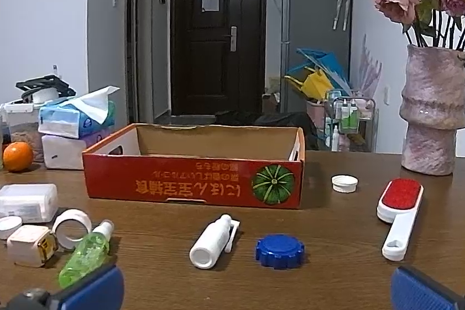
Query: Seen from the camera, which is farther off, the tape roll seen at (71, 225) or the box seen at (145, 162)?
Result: box
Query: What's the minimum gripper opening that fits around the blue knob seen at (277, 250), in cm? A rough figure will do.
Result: 5
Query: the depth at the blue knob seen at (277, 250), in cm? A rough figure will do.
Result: 43
